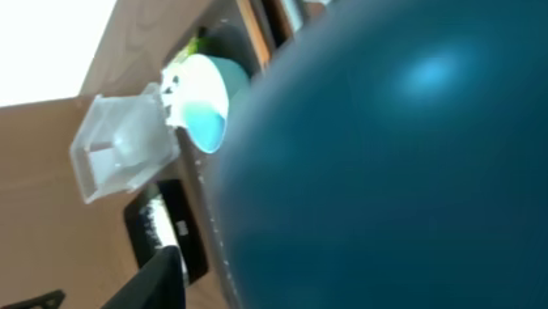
Q: Which one is closer to the lens, point [71, 283] or point [179, 104], in this image? Reply in plain English.
A: Point [179, 104] is the nearer one.
Q: Between point [18, 257] and point [134, 284], what's the distance (meters)? Round it. Reply in plain English.
A: Best guess: 1.20 m.
Q: What distance is point [89, 113] from the camera at (meters)? Round it. Reply in plain English.
A: That's 0.74 m.
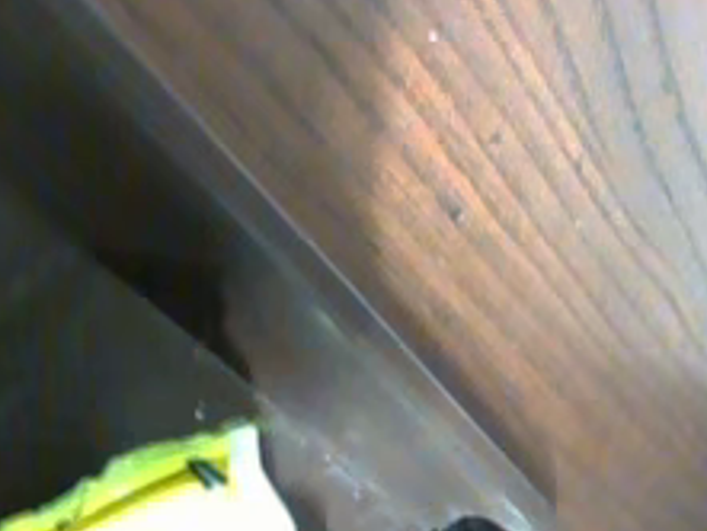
Q: Which one is closer to the lens, point [571, 516] or point [353, 494], in this image? Reply in plain English.
A: Point [353, 494] is the nearer one.
Q: Between point [353, 494] and point [635, 398], what's the distance (meters)? Round it. Reply in plain English.
A: Best guess: 0.10 m.
Q: What distance is point [657, 187] from the camera at (meters)? Round it. Reply in plain English.
A: That's 0.22 m.
